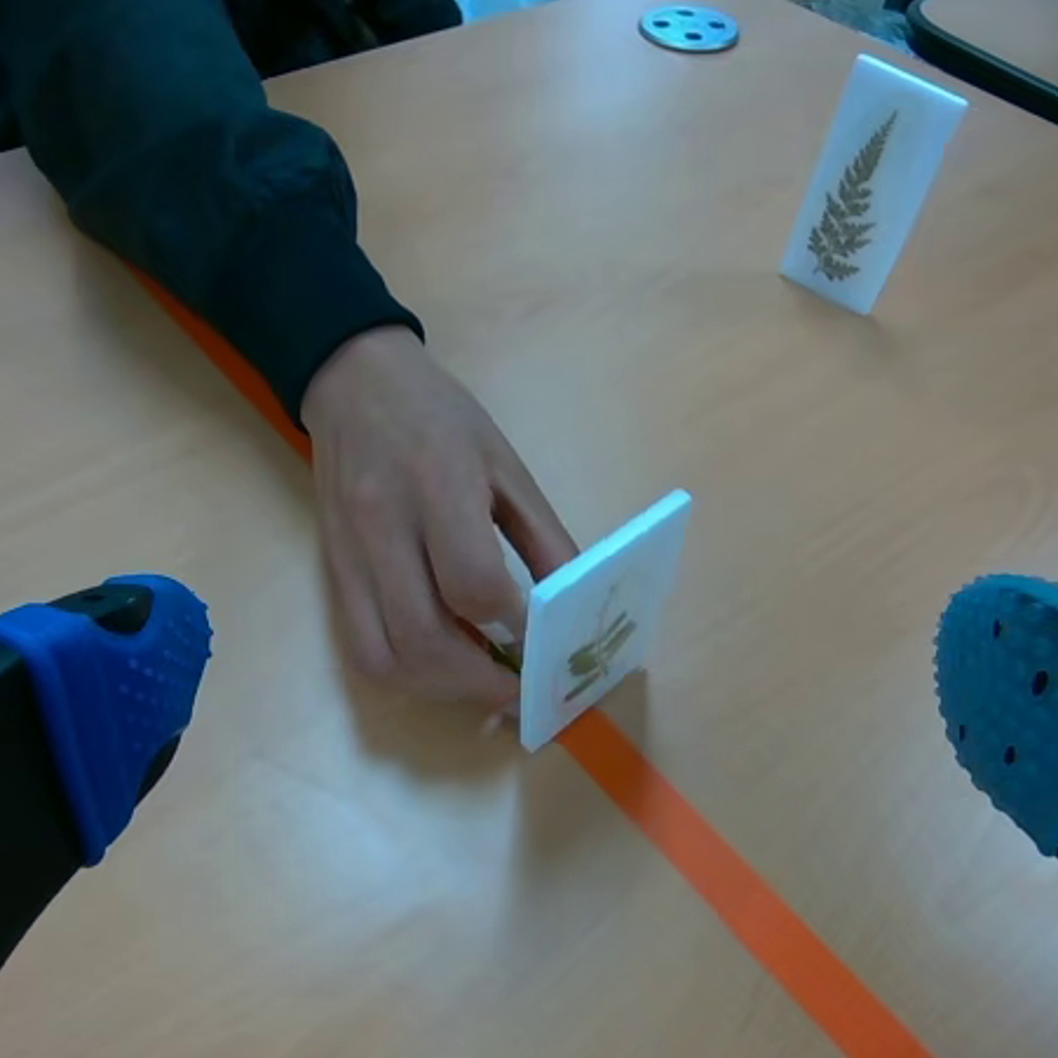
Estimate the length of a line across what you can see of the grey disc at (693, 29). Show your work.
Actual span ≈ 7.4 cm
Edges: (641, 29), (737, 29)
Span in pixels = 737 − 641 = 96 px
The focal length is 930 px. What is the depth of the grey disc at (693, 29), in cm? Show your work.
Distance from the camera = focal length × actual span / span in pixels = 930 × 7.4 / 96 = 71.7 cm
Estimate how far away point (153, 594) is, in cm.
9.9
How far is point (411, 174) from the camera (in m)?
0.544
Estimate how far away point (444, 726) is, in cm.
32.7
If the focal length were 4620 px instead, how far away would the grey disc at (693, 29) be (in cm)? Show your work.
Distance from the camera = focal length × actual span / span in pixels = 4620 × 7.4 / 96 = 356.1 cm
